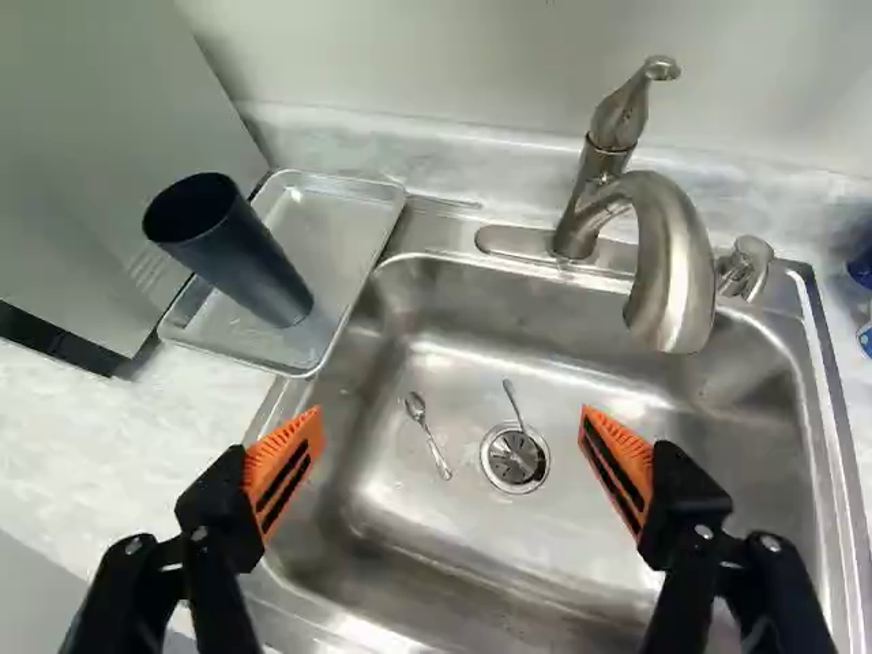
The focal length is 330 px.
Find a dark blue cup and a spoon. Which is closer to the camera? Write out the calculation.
Dark blue cup: at (239, 260), depth ~ 30.8 cm
Spoon: at (429, 433), depth ~ 56.3 cm
Comparison: 30.8 < 56.3
Closer to the camera: dark blue cup
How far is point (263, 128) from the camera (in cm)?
49.6
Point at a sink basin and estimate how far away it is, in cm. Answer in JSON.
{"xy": [397, 511], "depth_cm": 51.3}
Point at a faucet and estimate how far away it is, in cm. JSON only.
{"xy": [668, 273], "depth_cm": 19.3}
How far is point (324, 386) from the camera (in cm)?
40.7
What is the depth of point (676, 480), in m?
0.12
